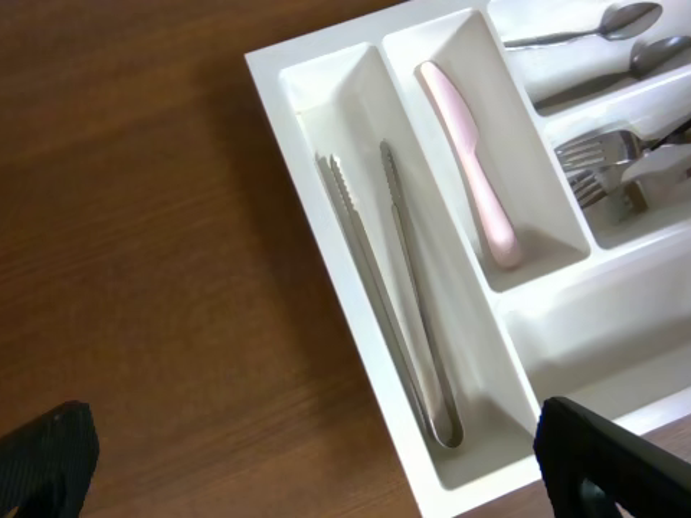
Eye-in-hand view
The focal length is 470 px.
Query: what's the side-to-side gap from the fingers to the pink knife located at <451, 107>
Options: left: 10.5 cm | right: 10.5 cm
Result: right: 10.5 cm
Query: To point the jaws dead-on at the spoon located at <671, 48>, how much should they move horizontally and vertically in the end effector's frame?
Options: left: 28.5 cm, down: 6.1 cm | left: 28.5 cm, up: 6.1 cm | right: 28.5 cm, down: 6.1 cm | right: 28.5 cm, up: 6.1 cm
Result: right: 28.5 cm, up: 6.1 cm
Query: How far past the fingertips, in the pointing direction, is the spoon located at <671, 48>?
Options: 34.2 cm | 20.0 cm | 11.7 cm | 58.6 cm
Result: 34.2 cm
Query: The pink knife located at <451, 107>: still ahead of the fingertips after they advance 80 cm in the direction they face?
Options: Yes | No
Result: No
